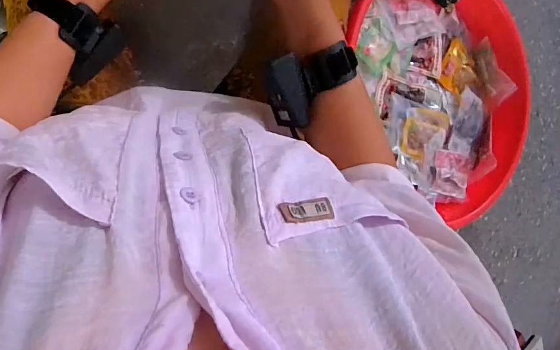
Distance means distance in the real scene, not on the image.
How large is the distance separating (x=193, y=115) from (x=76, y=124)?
5.06 inches

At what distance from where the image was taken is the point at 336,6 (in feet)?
1.490

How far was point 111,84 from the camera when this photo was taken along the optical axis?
0.429m

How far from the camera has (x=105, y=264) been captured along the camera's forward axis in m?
0.170

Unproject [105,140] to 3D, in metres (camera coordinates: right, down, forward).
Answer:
(-0.106, -0.020, 0.224)

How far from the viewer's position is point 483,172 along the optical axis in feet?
3.128

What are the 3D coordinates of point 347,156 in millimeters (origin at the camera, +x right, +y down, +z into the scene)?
(63, -15, 369)

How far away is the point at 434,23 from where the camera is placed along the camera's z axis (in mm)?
906

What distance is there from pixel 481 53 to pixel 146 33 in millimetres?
905

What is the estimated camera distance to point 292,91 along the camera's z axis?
34.3cm

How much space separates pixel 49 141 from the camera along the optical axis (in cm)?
21.0

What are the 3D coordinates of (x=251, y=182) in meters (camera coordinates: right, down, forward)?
(-0.017, 0.004, 0.240)

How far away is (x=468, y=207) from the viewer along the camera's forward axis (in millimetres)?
973

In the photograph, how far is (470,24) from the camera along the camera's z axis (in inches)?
40.99
